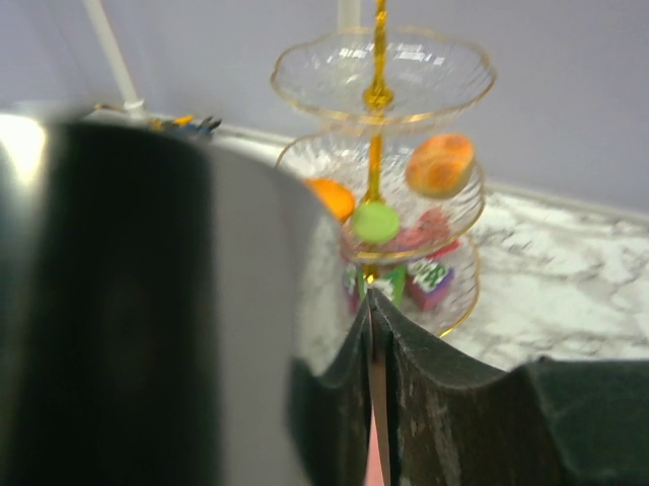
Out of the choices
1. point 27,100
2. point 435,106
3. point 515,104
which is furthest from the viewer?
point 27,100

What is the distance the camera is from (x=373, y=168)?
0.349 meters

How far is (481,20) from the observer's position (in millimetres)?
455

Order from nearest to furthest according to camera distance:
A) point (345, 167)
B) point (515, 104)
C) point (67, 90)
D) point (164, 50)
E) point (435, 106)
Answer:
point (435, 106) < point (345, 167) < point (515, 104) < point (164, 50) < point (67, 90)

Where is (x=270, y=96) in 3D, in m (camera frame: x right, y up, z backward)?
(-0.093, 0.243, -0.644)

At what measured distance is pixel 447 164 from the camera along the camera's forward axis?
1.141ft

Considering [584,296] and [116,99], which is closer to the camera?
[584,296]

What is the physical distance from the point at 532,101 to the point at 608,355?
1.008ft

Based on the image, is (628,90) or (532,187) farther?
(532,187)

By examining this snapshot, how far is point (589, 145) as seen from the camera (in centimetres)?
49.6

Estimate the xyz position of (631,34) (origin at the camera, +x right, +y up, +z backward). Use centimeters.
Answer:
(31.5, 21.9, -40.8)

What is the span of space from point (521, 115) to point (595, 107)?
8.0cm

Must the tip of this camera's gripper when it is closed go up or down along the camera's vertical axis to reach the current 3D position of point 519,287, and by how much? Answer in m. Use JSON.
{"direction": "down", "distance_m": 0.027}

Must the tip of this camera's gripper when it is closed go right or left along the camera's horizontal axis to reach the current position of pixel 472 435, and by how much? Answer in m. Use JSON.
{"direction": "right", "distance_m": 0.023}

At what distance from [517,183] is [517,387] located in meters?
0.598

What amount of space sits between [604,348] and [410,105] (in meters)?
0.311

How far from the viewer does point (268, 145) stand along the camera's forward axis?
26.54 inches

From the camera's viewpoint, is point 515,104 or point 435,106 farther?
point 515,104

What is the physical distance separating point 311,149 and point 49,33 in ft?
2.110

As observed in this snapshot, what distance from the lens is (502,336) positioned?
40.5 cm

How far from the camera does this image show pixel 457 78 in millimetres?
303

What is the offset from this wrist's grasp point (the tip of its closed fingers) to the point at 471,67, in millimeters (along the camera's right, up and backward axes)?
(115, 156, -151)

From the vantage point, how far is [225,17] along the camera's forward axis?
57.9 centimetres

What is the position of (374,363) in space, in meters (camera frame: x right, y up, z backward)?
(0.013, -0.034, -0.114)

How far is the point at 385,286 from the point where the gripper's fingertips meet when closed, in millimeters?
255

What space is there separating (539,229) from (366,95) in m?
0.328

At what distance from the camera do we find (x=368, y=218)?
1.160 feet
